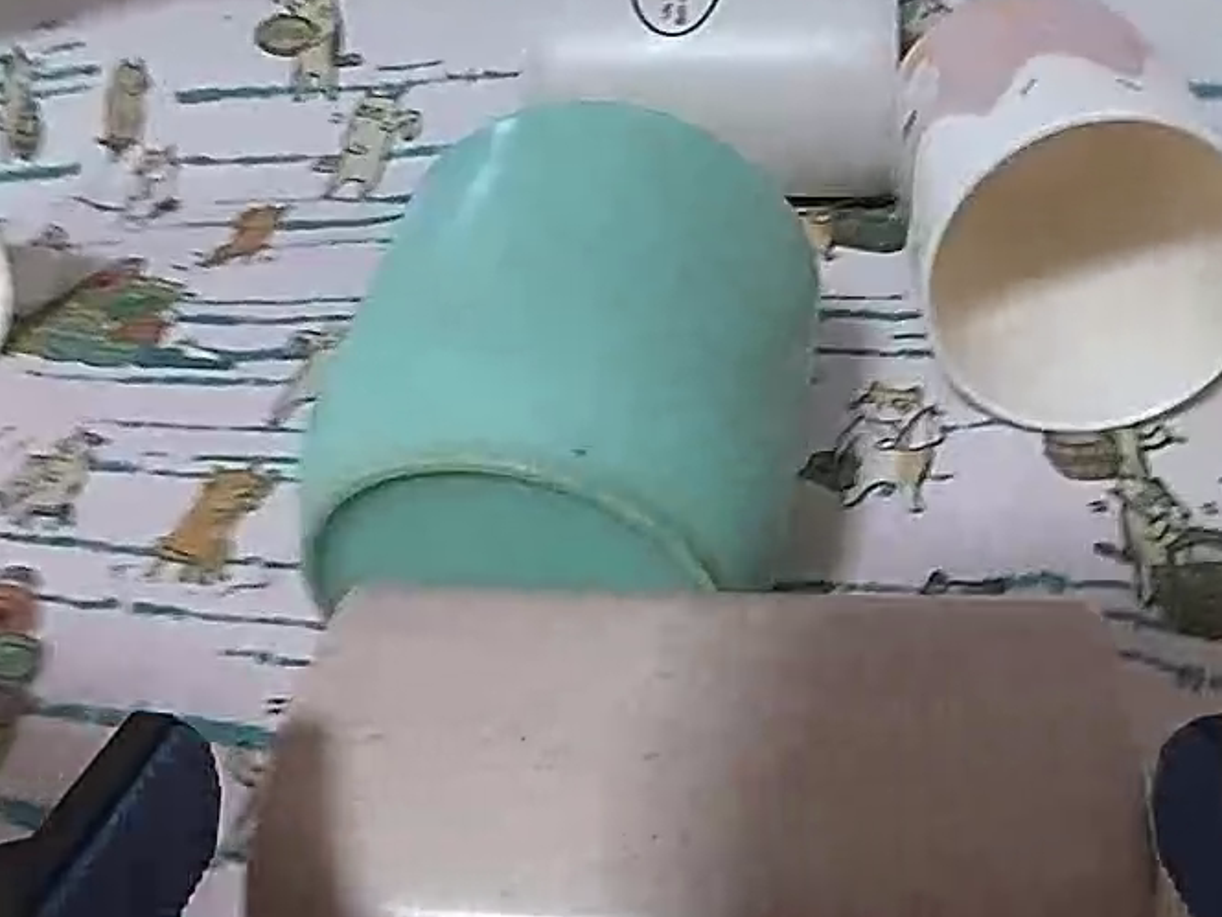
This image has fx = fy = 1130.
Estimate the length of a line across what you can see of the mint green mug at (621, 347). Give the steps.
Real size ~ 8.6 cm
Opposite edges: (326, 361), (815, 338)
Size in the image = sqrt((815 - 326)**2 + (361 - 338)**2) = 490 px
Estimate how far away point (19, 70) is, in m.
0.43
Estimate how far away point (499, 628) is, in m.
0.14
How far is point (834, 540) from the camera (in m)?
0.24
